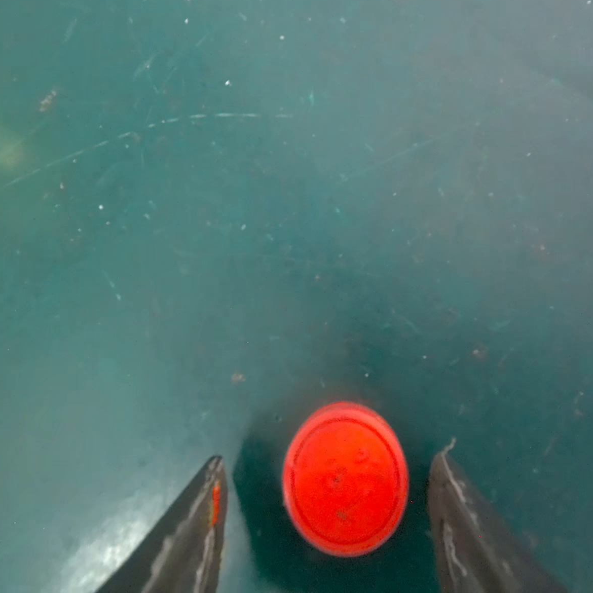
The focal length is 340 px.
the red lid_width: 32mm
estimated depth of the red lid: 86mm
